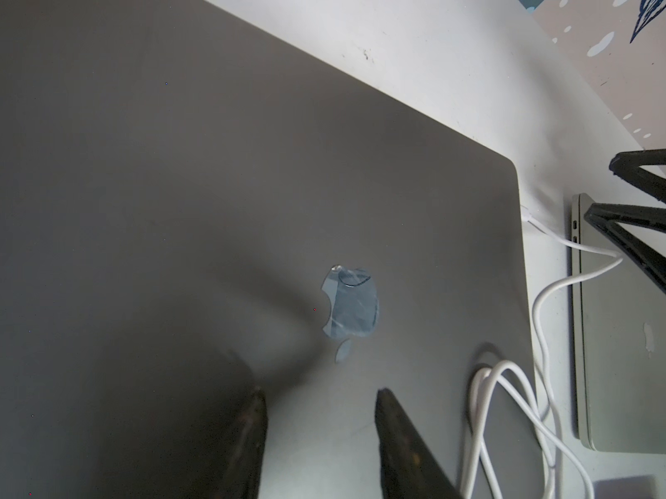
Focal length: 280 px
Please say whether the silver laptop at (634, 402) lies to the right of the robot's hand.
yep
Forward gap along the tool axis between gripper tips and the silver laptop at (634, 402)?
About 11.0 cm along the axis.
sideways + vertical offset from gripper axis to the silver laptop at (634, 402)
You'd move 30.0 cm to the right and 15.7 cm down.
